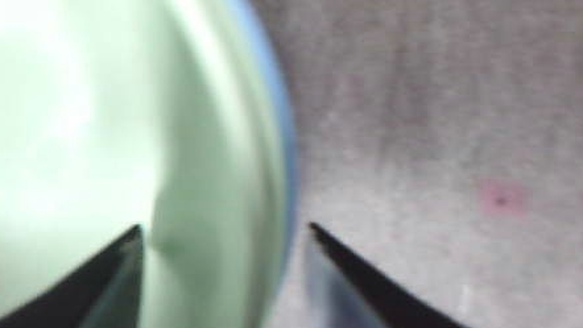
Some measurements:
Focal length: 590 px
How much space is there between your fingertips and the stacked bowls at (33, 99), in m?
0.07

